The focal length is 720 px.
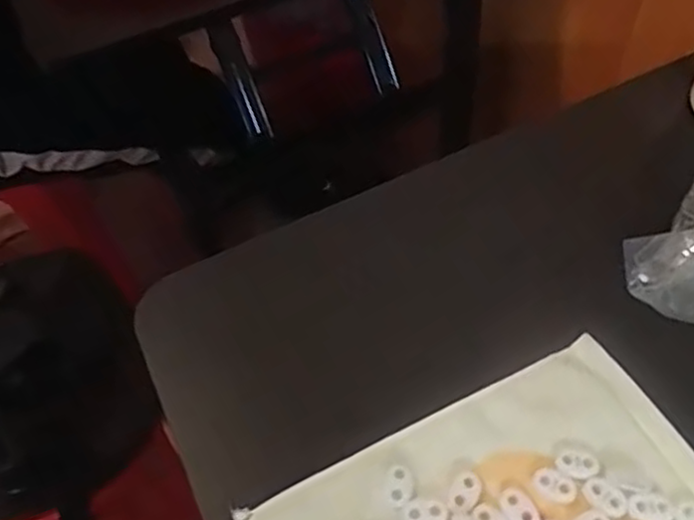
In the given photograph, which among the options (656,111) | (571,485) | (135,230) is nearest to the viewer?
(571,485)

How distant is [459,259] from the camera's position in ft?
1.756

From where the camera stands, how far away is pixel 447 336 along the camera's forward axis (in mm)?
559

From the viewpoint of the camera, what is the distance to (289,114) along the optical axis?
3.293 ft

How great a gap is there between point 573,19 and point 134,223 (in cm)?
70.3

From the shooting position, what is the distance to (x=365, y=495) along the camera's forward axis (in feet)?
1.230

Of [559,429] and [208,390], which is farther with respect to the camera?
[208,390]

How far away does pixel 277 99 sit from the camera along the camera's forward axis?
960 mm

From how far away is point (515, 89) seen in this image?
980 millimetres

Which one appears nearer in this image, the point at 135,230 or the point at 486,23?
the point at 486,23

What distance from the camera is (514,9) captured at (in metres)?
0.855

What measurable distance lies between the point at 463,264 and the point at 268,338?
0.508 feet

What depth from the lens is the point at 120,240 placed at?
3.747ft

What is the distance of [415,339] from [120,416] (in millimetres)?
327

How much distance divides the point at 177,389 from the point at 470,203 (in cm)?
25.1

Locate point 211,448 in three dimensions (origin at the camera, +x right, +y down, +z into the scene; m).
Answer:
(-0.101, 0.142, 0.557)

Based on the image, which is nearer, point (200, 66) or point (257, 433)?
point (257, 433)

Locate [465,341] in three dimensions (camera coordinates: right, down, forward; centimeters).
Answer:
(9.3, 6.3, 56.1)

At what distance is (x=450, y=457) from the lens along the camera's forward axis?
0.384m

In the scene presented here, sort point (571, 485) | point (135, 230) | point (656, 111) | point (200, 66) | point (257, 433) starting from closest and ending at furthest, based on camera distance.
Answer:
point (571, 485) < point (656, 111) < point (257, 433) < point (200, 66) < point (135, 230)

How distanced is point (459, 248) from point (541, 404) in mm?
166

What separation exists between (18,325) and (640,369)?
551mm

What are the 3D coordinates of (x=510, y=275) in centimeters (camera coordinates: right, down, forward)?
(12.7, 1.2, 55.0)
